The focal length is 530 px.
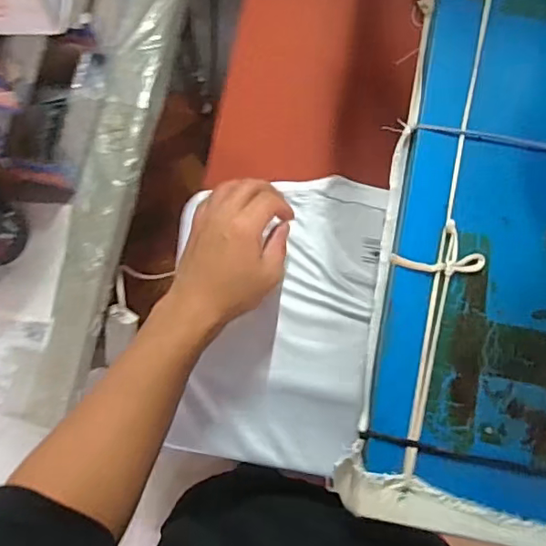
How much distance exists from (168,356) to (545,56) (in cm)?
39.3

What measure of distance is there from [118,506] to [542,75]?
47.5 centimetres

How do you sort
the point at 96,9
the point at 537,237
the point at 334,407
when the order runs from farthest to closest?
the point at 96,9
the point at 334,407
the point at 537,237

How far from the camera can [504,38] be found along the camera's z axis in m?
0.46

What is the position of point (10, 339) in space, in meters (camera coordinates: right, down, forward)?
(-0.319, 0.081, 0.645)

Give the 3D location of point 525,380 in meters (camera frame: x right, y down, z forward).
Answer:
(0.185, 0.079, 0.389)

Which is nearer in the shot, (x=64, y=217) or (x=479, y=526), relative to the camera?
(x=479, y=526)

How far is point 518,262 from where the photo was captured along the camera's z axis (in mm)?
408

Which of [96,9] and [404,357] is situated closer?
[404,357]

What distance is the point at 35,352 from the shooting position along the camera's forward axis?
641 millimetres

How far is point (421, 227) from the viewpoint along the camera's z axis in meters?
0.41

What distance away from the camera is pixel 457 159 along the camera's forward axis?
1.398 ft

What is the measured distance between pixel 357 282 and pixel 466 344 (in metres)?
0.15

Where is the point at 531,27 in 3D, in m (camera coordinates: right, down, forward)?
(0.217, -0.205, 0.453)

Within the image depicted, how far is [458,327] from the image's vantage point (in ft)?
1.30

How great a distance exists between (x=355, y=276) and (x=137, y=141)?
36.3cm

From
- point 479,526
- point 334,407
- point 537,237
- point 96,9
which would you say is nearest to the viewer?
point 479,526

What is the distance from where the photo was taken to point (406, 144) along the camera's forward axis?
441 mm

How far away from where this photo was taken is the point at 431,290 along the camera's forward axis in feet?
1.32

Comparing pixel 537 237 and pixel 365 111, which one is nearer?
pixel 537 237

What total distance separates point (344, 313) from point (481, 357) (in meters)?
0.15

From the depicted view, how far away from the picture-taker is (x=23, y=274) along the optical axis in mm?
659

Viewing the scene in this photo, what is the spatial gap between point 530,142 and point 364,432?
271 millimetres
